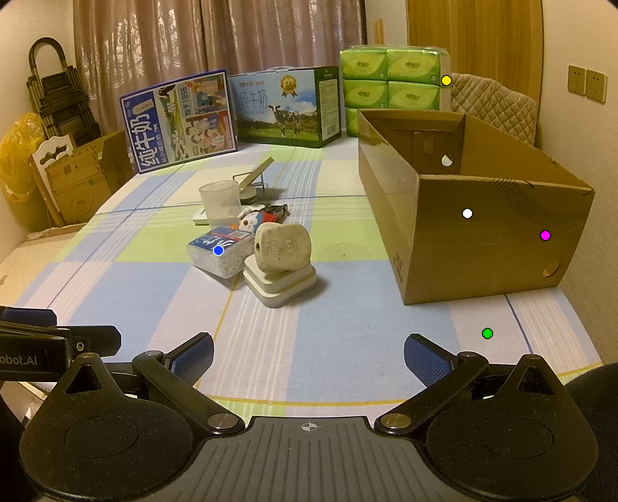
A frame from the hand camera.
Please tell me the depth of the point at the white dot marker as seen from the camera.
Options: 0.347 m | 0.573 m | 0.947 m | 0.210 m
0.210 m
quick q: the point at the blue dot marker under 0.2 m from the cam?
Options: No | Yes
No
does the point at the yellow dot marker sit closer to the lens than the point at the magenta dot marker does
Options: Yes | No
No
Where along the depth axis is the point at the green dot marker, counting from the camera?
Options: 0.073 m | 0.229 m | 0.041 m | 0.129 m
0.229 m
